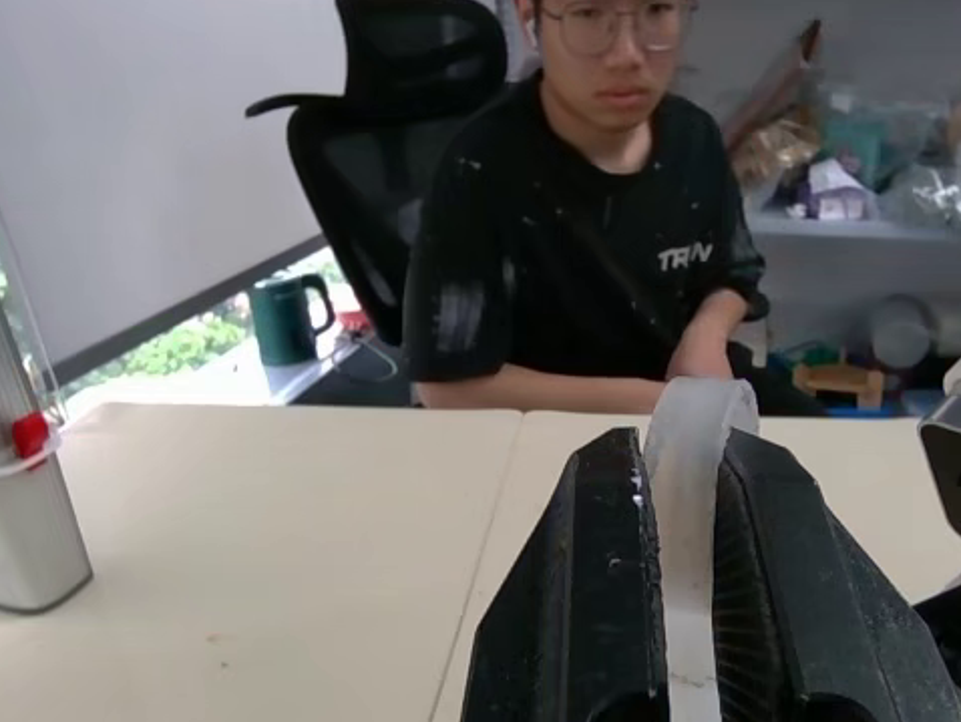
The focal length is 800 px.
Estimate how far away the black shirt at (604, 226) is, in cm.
97.8
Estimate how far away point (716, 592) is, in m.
0.085
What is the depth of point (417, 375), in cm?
88.9
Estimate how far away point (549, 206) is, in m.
0.876
